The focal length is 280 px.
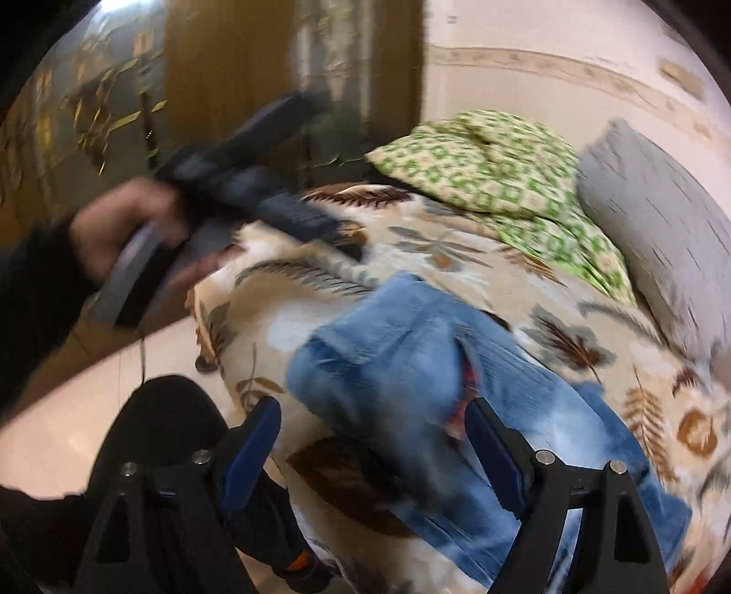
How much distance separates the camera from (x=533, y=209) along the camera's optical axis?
439 millimetres

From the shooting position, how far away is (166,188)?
0.11m

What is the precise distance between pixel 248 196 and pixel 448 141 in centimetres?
60.6

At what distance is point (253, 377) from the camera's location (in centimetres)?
27.5

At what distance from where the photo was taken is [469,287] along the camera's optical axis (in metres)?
0.37

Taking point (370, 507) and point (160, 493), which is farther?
point (370, 507)

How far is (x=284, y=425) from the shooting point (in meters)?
0.23

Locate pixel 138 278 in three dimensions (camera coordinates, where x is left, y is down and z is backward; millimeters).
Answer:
(147, -28, -133)

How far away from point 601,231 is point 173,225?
685mm

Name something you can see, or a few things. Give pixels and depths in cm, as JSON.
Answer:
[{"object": "jeans", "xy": [411, 366], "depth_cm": 20.2}]

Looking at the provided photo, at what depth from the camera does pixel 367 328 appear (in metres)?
0.22

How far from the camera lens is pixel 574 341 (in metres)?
0.31

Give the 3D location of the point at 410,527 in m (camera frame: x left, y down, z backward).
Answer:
(-0.031, 0.154, -0.167)

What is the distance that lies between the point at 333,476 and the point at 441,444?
0.10m

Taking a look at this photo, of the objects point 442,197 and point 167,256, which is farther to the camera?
point 442,197

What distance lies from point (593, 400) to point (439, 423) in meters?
0.17

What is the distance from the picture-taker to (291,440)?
0.22 m

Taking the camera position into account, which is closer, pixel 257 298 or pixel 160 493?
pixel 160 493
